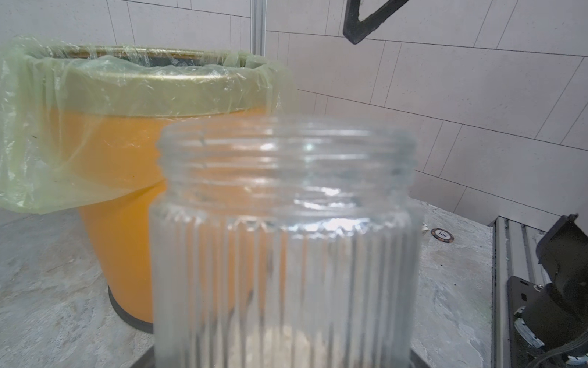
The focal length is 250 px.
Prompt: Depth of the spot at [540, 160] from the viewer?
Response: 53.3 cm

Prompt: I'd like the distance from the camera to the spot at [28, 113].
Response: 17.0 cm

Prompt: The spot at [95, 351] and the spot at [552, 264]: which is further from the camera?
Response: the spot at [552, 264]

